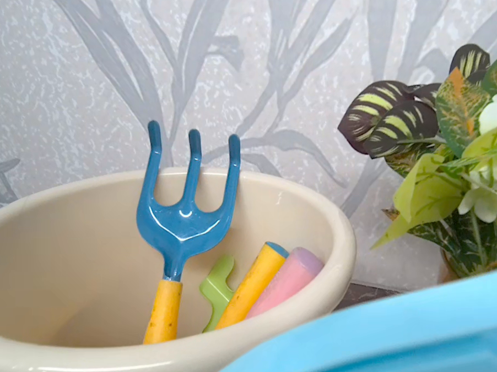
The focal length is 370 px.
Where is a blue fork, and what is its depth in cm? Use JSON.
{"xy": [181, 230], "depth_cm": 28.1}
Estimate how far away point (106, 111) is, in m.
0.560
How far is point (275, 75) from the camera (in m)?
0.479
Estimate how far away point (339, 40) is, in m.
0.444
